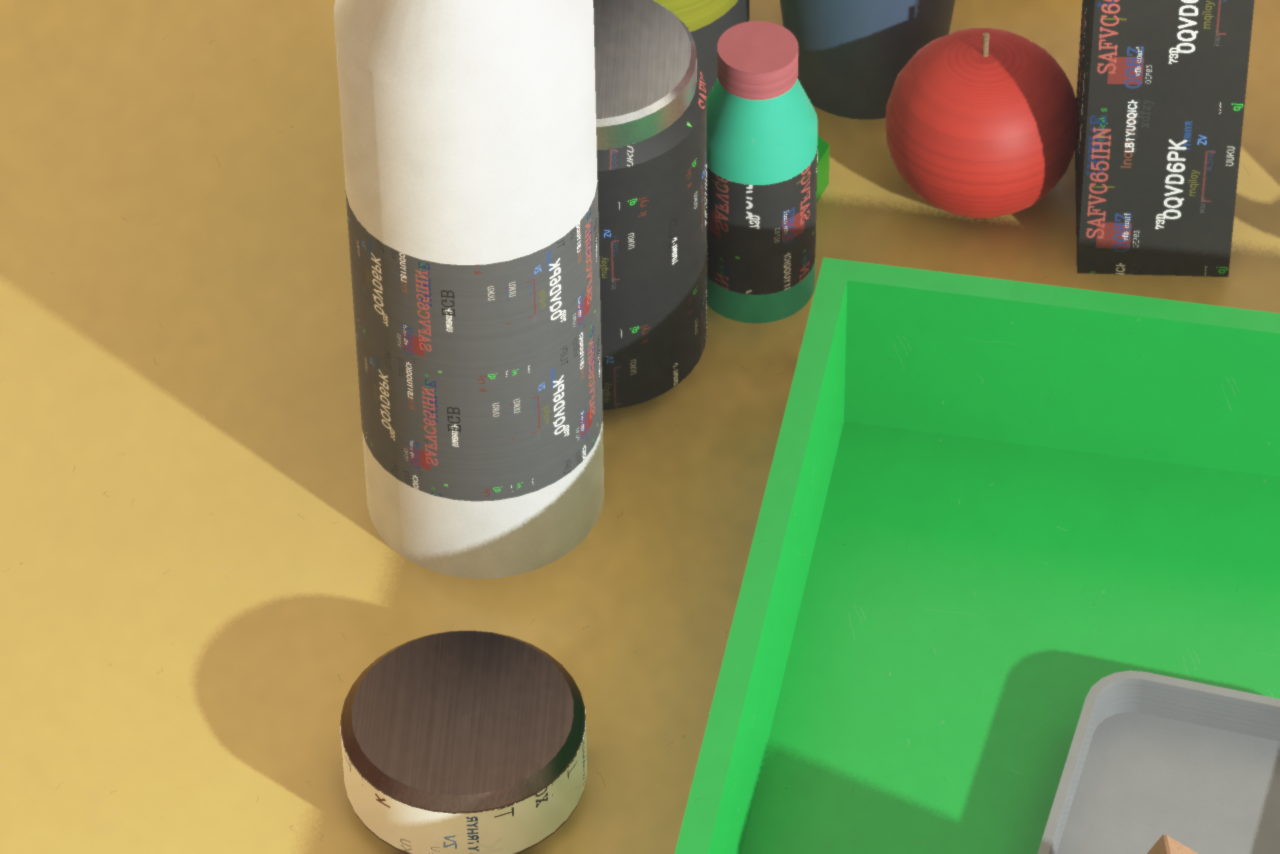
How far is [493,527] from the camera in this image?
1847 millimetres

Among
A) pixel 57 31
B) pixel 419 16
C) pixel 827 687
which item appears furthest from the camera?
pixel 57 31

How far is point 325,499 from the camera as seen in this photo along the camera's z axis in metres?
1.895

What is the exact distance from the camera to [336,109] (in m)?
2.053

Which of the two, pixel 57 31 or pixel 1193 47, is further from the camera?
pixel 57 31

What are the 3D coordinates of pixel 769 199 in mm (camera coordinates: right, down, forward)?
(48, -85, 1916)

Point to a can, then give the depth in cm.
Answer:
(464, 745), 176.0 cm

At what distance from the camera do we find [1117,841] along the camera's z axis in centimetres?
176.4

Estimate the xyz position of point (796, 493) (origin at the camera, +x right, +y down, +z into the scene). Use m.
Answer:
(0.055, 0.023, 1.793)

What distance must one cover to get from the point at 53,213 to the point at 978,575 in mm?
408

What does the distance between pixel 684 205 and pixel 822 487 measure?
115 millimetres

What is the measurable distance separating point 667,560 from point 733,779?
171 mm

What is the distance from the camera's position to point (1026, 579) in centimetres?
185.8

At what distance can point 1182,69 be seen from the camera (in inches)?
74.93

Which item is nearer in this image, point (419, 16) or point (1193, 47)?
point (419, 16)

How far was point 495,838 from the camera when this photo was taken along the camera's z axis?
1755 millimetres

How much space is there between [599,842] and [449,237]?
0.710ft

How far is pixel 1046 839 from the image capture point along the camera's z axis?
1742 millimetres
